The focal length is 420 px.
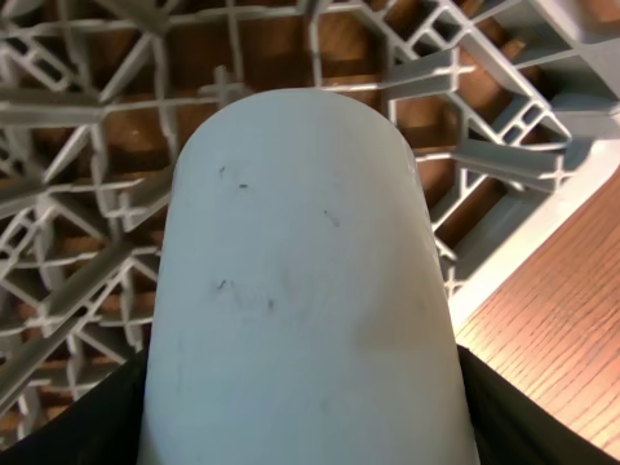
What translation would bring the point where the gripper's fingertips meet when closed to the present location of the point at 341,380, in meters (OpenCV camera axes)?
(0.009, -0.010, -0.026)

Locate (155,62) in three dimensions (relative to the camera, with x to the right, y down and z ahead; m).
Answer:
(-0.075, -0.082, 0.199)

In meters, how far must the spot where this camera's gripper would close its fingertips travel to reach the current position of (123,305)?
0.166

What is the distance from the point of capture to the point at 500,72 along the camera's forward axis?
212 millimetres

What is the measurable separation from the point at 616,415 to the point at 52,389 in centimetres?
37.2

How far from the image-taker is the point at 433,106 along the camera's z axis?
223mm

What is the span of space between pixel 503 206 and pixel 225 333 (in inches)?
8.08

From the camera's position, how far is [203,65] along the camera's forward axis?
20.7 cm

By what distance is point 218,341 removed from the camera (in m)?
0.072

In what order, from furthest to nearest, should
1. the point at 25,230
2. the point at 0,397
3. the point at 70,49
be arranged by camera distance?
the point at 25,230
the point at 70,49
the point at 0,397

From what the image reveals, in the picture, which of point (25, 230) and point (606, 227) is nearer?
point (25, 230)

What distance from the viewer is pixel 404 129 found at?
0.227 meters

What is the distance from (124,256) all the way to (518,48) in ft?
0.746

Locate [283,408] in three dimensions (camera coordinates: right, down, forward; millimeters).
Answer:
(-4, 28, 66)

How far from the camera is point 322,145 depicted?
8.9cm

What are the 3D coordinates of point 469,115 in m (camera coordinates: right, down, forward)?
(0.081, -0.060, 0.216)

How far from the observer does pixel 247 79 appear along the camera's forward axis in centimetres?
21.0

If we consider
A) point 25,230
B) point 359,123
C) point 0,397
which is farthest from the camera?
point 25,230

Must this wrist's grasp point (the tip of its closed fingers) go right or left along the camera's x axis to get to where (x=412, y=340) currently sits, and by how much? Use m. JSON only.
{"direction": "right", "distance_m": 0.022}

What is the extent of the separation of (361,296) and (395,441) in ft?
0.079

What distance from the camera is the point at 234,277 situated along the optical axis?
7.7 centimetres

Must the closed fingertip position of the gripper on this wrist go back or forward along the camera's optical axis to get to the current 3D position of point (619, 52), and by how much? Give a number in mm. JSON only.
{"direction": "forward", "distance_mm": 56}

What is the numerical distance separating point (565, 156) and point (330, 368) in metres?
0.207

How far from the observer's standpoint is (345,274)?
77 millimetres

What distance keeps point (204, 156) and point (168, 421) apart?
0.055 m

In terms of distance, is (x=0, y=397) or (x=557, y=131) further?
(x=557, y=131)

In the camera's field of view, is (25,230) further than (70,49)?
Yes
